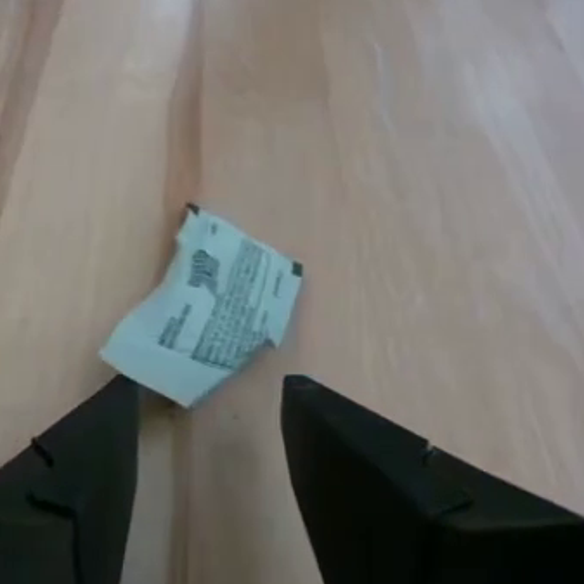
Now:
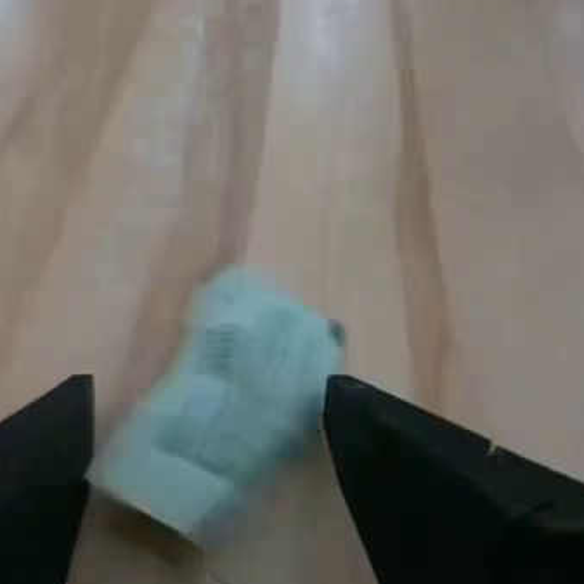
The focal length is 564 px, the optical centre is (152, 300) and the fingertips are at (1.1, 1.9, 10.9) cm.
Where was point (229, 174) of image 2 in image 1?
[19, 57]
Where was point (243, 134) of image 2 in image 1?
[36, 17]
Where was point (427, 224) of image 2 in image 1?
[193, 119]
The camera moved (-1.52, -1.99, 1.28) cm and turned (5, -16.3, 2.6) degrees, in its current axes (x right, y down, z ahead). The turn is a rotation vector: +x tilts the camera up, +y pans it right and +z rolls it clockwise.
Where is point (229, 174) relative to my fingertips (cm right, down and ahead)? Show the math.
Same point in image 1: (19, 57)
Lens distortion: small
Corrected for the turn = (19, 57) rotated by (-5, 16.3, -2.6) degrees = (174, 122)
Shift in x = 174 - 229 = -55 px
Pixels from centre = 174 - 152 = 22 px
Depth = (focal length * move right - pixels from centre * move ahead) / shift = (564 * (-1.52) - 22 * 1.28) / (-55) = (-857.28 - 28.16) / (-55) = -885.44 / (-55) = 16.1 cm
Right of the camera = (x - centre x) * depth / focal length = (229 - 152) * 16.1 / 564 = 2.2 cm
Down from the camera = (y - centre y) * depth / focal length = (174 - 300) * 16.1 / 564 = -3.6 cm
From the fingertips = (right, down, depth) - fingertips = (2.2, -3.6, 16.1) - (1.1, 1.9, 10.9) = (1.1, -5.5, 5.2) cm
Would the fingertips close on that exact spot? no
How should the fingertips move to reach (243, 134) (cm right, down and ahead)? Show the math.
Same point in image 1: (36, 17)
Lens distortion: small
Corrected for the turn = (36, 17) rotated by (-5, 16.3, -2.6) degrees = (189, 83)
Shift in x = 189 - 243 = -54 px
Pixels from centre = 189 - 152 = 37 px
Depth = (focal length * move right - pixels from centre * move ahead) / shift = (564 * (-1.52) - 37 * 1.28) / (-54) = (-857.28 - 47.36) / (-54) = -904.64 / (-54) = 16.8 cm
Right of the camera = (x - centre x) * depth / focal length = (243 - 152) * 16.8 / 564 = 2.7 cm
Down from the camera = (y - centre y) * depth / focal length = (134 - 300) * 16.8 / 564 = -4.9 cm
From the fingertips = (right, down, depth) - fingertips = (2.7, -4.9, 16.8) - (1.1, 1.9, 10.9) = (1.6, -6.8, 5.9) cm
Would the fingertips close on that exact spot? no
